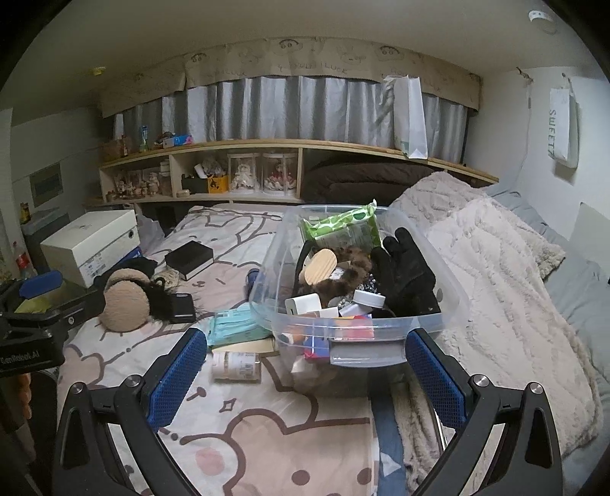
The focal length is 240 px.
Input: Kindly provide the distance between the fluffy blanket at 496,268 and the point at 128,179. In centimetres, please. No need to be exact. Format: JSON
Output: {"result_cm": 189}
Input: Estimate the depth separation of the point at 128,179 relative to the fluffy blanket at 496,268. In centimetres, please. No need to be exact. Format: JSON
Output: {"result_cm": 80}
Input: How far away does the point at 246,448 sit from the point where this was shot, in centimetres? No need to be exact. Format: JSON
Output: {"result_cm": 25}
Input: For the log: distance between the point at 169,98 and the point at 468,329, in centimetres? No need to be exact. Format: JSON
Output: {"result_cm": 182}
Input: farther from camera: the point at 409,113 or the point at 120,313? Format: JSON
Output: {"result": "point at 409,113"}
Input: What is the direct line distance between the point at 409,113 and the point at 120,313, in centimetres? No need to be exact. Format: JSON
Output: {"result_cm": 117}
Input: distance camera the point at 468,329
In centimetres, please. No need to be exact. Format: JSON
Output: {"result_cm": 33}
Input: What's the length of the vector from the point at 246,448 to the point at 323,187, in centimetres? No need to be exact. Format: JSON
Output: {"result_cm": 93}
